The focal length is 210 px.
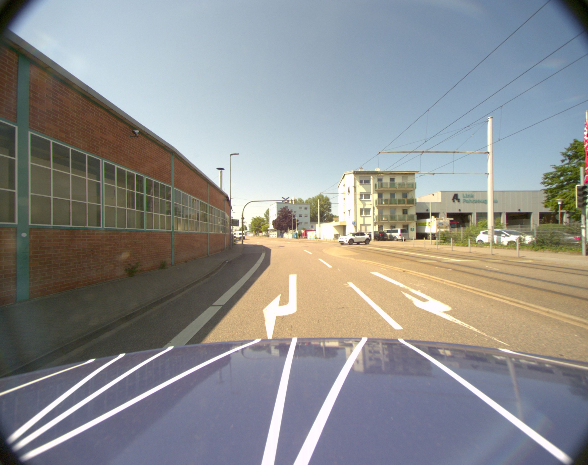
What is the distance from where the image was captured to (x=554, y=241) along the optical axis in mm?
11535

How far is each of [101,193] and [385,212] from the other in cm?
3686

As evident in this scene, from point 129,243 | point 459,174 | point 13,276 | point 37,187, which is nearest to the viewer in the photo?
point 13,276

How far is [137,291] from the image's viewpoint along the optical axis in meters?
5.78

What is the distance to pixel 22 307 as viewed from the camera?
164 inches

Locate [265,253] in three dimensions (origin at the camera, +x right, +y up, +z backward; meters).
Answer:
(-2.49, -1.58, -17.08)

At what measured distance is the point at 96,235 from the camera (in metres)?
5.71

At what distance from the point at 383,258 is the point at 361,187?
86.6 feet

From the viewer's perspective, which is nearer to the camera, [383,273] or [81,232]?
[81,232]

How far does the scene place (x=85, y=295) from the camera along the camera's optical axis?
5.22m

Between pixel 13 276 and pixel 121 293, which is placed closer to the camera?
pixel 13 276

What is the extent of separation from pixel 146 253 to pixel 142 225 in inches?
40.4

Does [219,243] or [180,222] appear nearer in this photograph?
[180,222]

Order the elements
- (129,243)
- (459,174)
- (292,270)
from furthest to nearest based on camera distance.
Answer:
(459,174) → (292,270) → (129,243)

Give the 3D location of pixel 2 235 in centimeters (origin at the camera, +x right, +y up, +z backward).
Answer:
(-554, -1, -391)

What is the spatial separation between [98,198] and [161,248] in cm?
314

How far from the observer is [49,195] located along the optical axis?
5.28 metres

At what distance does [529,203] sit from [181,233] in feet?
180

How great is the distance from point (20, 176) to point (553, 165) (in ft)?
139

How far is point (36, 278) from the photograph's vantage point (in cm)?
443

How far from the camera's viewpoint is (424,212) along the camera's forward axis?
135 ft

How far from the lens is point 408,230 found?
36217 mm

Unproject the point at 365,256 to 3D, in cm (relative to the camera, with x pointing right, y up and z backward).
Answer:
(457, -140, -1348)
